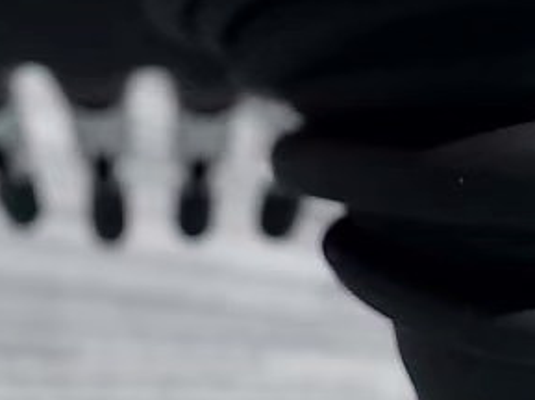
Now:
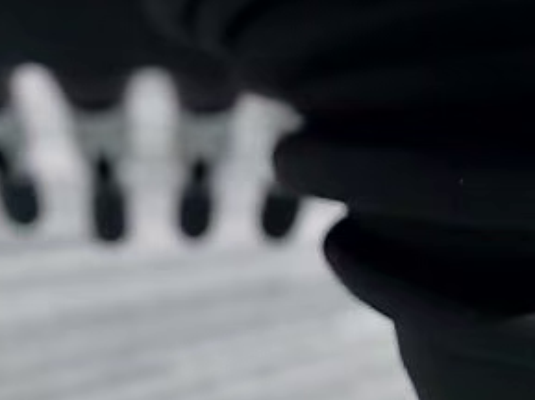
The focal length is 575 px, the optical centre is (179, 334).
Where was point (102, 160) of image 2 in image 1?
on the gripper
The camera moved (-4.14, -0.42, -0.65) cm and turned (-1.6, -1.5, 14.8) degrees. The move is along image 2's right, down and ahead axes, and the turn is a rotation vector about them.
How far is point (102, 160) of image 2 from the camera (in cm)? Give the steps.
Same point in image 1: it moves with the camera, so can't triangulate
Estimated depth ≈ 16.5 cm
